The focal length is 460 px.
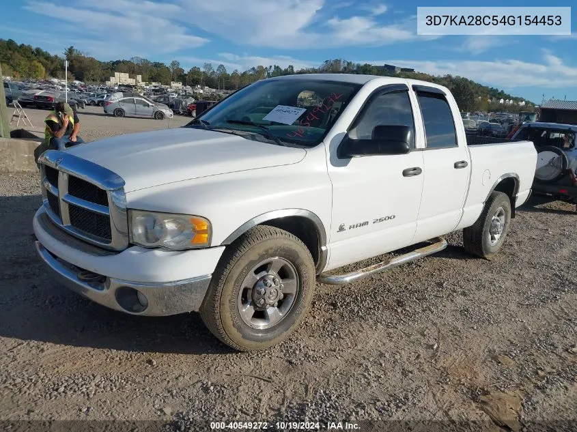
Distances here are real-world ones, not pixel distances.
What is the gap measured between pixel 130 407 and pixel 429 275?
11.5 ft

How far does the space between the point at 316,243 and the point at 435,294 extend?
5.74ft

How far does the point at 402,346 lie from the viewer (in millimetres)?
3555

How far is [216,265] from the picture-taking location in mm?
2912

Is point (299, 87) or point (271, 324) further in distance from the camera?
point (299, 87)

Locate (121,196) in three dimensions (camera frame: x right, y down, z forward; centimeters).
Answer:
(-98, -11, 272)

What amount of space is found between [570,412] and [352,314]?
1.69 metres

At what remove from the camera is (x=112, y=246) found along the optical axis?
2.85m

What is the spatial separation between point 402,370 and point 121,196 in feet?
7.19

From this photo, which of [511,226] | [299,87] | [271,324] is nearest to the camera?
[271,324]

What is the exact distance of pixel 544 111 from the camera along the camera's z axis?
24.2 m

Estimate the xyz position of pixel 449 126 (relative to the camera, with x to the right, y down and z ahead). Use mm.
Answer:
(1644, -912, 4734)

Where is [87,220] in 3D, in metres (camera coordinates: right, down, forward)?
(-1.31, 0.03, 3.04)

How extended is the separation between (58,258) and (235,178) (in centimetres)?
140

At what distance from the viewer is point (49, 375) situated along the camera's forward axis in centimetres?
288

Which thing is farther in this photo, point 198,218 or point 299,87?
point 299,87

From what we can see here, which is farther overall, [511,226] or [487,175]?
[511,226]

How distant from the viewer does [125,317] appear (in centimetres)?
365

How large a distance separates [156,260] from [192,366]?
843 mm

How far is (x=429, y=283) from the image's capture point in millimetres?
4891

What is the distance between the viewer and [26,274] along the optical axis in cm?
427

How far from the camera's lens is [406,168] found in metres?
4.01

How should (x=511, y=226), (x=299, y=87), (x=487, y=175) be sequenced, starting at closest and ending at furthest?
(x=299, y=87) < (x=487, y=175) < (x=511, y=226)
